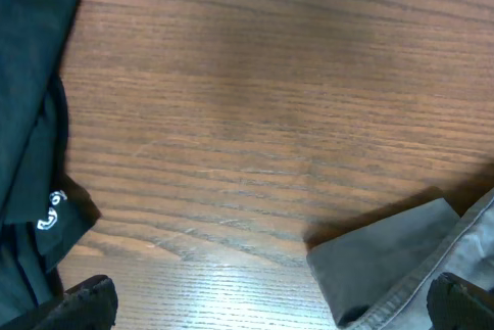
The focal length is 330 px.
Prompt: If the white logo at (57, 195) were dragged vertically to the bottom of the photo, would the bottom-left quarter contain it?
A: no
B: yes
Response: B

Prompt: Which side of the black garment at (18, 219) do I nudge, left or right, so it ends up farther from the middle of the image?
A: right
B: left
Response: A

